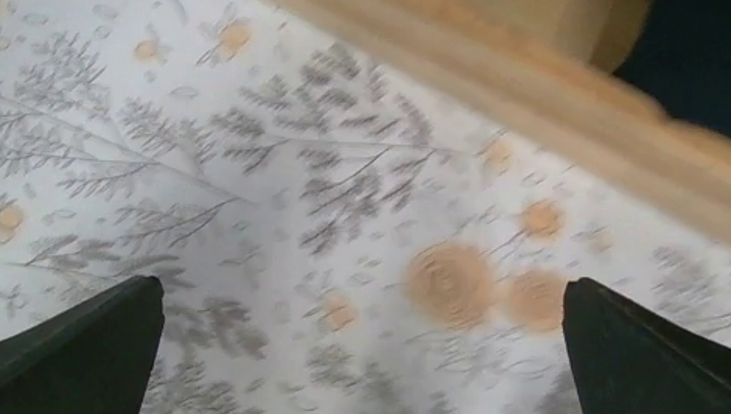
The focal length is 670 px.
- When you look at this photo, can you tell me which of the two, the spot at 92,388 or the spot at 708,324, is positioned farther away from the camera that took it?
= spot at 708,324
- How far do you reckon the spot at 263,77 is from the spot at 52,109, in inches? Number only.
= 3.8
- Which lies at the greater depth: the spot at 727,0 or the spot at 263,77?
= spot at 263,77
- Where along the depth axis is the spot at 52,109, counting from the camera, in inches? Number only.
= 11.9
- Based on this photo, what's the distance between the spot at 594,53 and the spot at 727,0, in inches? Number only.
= 3.0
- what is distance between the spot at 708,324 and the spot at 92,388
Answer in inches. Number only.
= 10.9
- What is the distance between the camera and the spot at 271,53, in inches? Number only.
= 12.7
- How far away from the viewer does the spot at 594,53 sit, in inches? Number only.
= 13.3
